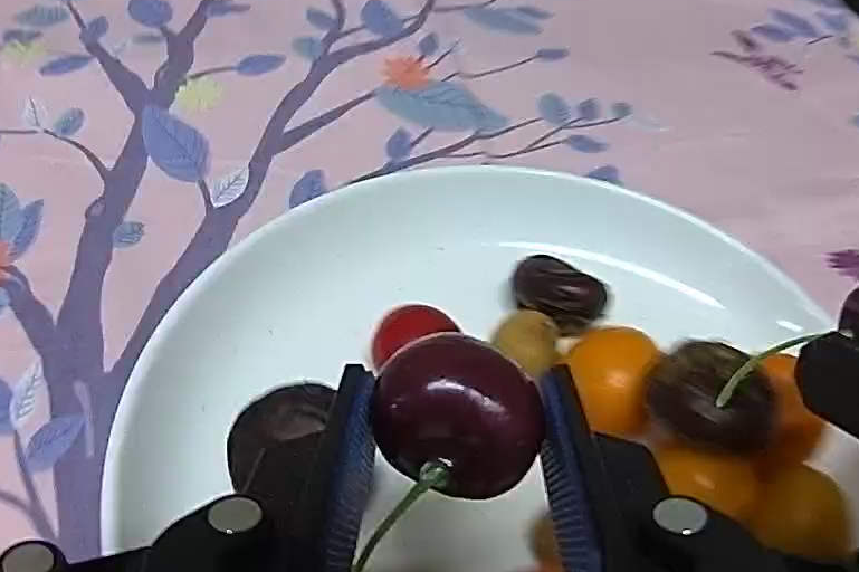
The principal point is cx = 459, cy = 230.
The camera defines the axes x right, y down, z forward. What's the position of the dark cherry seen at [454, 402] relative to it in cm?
0.0, 2.9, 10.5
